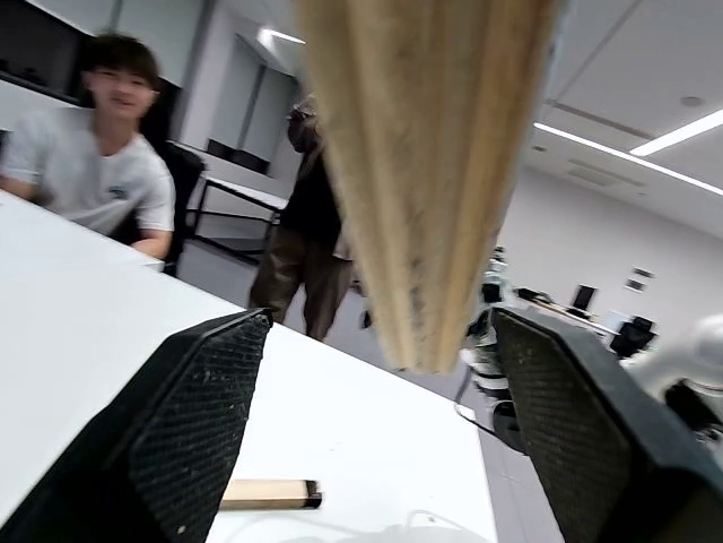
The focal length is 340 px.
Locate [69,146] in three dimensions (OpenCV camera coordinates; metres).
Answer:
(-0.836, -0.406, 0.941)

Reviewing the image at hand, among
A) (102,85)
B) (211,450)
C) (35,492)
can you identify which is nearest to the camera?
(35,492)

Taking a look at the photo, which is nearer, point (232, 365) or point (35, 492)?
point (35, 492)

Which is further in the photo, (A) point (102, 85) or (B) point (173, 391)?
(A) point (102, 85)

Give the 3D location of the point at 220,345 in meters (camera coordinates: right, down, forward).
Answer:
(-0.032, 0.011, 0.072)

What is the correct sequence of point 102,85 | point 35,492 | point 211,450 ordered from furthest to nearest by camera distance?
point 102,85, point 211,450, point 35,492

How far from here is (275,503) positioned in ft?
1.024

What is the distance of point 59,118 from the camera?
0.933 m

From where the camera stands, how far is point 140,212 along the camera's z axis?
3.413 ft

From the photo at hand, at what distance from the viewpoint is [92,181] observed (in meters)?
0.971

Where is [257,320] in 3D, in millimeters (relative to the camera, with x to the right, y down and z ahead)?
(-30, 7, 90)

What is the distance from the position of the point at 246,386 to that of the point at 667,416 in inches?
3.28

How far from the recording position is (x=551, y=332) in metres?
0.070

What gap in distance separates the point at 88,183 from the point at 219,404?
1229 millimetres

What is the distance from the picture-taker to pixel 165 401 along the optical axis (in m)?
0.055

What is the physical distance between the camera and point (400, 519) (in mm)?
359

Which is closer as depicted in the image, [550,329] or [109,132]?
[550,329]

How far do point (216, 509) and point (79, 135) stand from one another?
1.268m

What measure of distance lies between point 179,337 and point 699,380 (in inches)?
14.33

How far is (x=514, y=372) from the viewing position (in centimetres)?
8.5

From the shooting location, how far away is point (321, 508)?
13.09 inches

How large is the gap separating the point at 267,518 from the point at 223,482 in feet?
0.925

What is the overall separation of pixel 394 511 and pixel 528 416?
0.354 meters
